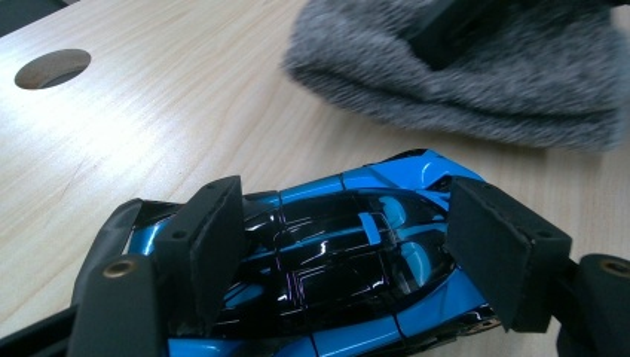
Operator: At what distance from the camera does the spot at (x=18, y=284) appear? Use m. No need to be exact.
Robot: Maybe 0.13 m.
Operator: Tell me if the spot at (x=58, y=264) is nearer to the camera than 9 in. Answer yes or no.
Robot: Yes.
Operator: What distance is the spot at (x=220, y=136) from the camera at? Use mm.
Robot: The spot at (x=220, y=136) sits about 179 mm away.
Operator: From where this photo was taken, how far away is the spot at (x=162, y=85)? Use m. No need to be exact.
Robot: 0.21 m.
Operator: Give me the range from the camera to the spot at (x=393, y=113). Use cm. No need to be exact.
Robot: About 15 cm from the camera.
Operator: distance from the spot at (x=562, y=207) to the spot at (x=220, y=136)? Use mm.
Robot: Approximately 170 mm.
